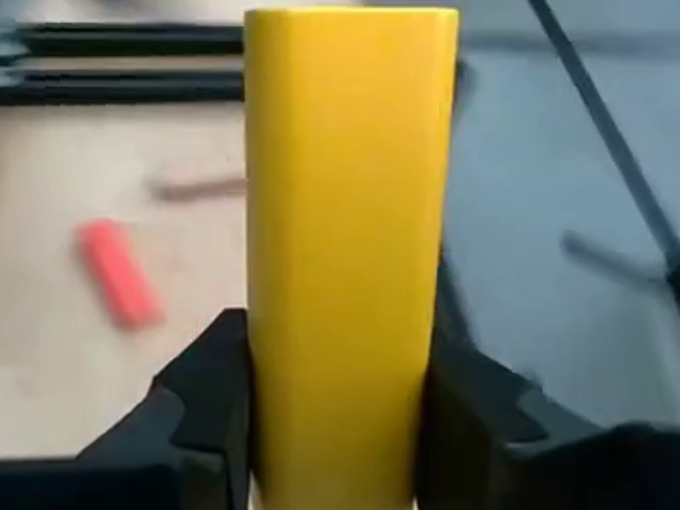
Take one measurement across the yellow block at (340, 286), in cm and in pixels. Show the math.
True size ≈ 2.5 cm
Edges: (247, 286), (436, 286)
Size in pixels = 436 - 247 = 189 px
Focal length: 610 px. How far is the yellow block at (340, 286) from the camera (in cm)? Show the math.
Distance from the camera = focal length × true size / size in pixels = 610 × 2.5 / 189 = 8.1 cm
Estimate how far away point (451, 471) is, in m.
0.072
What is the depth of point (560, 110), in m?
1.803
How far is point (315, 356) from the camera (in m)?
0.079
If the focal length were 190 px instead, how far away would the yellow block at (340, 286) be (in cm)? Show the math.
Distance from the camera = focal length × true size / size in pixels = 190 × 2.5 / 189 = 2.5 cm
